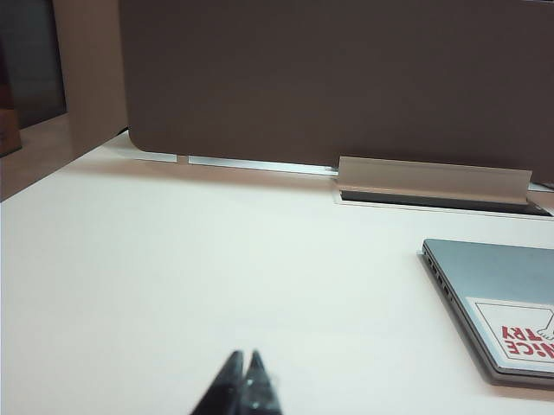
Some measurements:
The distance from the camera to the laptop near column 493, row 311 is 38.9 centimeters.
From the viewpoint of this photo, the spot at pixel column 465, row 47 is 69.1 centimeters away.
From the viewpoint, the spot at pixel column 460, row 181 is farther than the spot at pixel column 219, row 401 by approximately 68.0 centimeters.
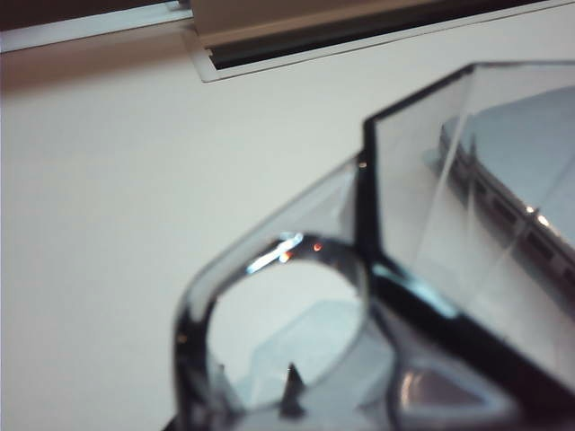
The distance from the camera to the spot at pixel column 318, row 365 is 14.4 centimeters.
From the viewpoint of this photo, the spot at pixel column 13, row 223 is 21.1 centimeters away.
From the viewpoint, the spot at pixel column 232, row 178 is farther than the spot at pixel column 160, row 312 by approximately 6.1 centimeters.
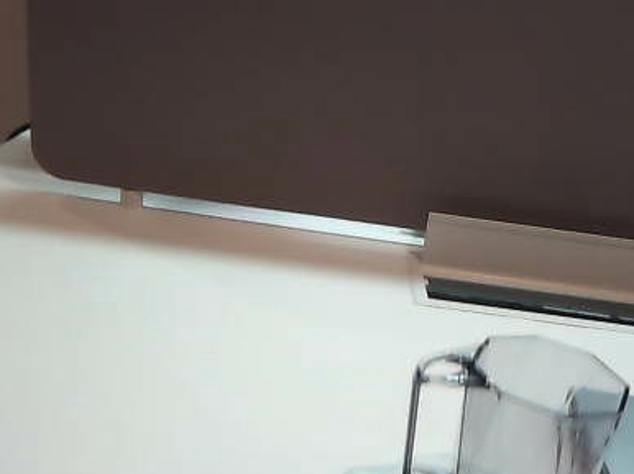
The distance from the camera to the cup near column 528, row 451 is 35.3 centimeters.
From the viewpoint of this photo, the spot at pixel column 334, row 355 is 57.3 centimeters away.
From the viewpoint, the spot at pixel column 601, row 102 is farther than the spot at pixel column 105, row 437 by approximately 28.8 centimeters.
